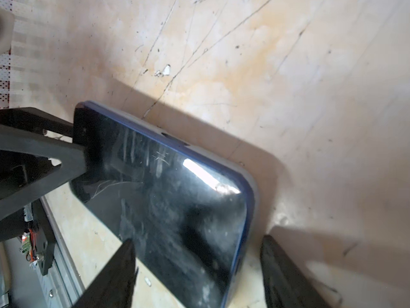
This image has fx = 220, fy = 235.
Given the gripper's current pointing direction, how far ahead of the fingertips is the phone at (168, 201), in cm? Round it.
2
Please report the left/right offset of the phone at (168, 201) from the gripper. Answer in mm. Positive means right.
-13
